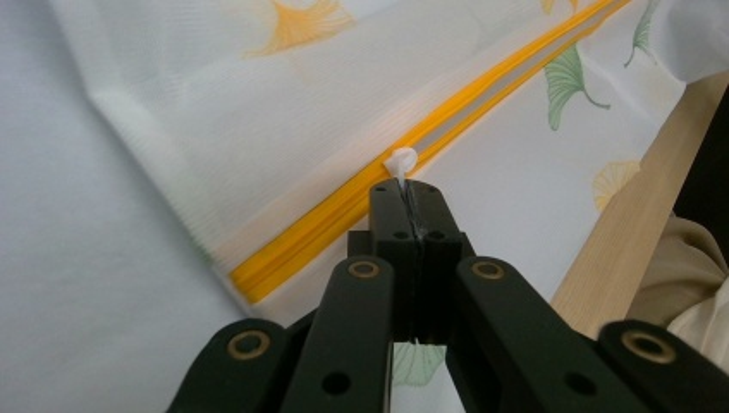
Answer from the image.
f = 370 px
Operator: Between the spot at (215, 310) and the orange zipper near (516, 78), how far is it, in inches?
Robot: 7.4 in
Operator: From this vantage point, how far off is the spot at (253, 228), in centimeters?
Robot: 10.7 cm
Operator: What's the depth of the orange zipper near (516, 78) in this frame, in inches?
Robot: 8.0 in
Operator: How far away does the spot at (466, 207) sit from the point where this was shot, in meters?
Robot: 0.171 m
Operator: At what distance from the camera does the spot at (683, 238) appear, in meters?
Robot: 0.343 m
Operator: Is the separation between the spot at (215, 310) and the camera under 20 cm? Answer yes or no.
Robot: yes
